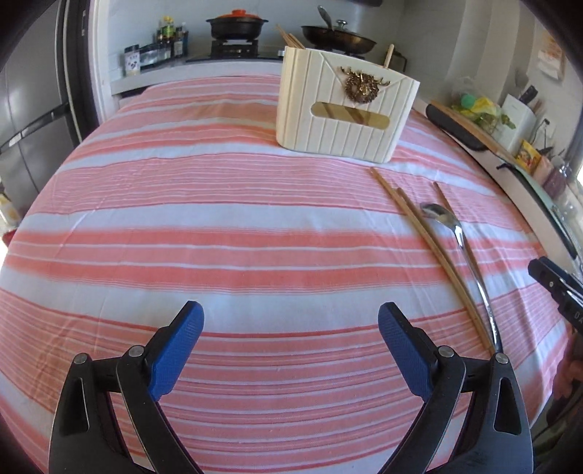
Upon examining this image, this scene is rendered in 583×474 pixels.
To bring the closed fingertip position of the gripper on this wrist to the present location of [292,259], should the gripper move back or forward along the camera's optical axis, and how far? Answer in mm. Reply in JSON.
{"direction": "forward", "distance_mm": 24}

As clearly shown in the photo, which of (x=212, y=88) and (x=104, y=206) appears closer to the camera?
(x=104, y=206)

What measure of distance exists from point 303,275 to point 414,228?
12.7 cm

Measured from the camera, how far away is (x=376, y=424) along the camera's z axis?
88 mm

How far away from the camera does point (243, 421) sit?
0.280ft

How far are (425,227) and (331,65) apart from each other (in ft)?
0.613

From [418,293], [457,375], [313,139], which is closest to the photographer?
[457,375]

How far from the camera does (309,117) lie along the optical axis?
8.58 inches

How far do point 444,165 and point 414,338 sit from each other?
1.217ft

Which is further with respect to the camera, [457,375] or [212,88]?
[212,88]

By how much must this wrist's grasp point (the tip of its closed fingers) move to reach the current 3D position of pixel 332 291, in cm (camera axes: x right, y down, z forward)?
(2.8, -0.2, 1.2)

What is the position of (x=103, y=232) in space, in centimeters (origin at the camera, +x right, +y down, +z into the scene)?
(-15.8, -0.7, 14.3)

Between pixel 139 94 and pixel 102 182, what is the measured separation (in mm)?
562

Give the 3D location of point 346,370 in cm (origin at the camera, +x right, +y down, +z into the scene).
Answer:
(3.2, 7.3, 11.0)

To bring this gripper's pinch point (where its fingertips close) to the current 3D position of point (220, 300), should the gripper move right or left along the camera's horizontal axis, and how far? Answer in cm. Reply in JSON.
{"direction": "left", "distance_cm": 4.1}

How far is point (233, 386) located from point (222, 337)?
0.029 meters

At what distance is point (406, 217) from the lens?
0.203 m

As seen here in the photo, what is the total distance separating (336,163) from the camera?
242 millimetres

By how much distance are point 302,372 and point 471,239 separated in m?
0.240

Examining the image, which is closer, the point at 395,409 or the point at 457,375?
the point at 457,375

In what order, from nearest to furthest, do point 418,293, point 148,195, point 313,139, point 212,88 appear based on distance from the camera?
point 418,293, point 148,195, point 313,139, point 212,88

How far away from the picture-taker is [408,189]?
239 millimetres

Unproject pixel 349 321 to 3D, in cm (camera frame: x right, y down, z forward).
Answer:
(3.7, 5.0, 12.9)

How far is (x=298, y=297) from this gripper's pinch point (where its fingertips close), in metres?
0.008

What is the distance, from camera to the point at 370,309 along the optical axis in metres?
0.136

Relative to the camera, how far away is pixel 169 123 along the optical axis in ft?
0.895

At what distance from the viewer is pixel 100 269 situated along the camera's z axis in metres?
0.122
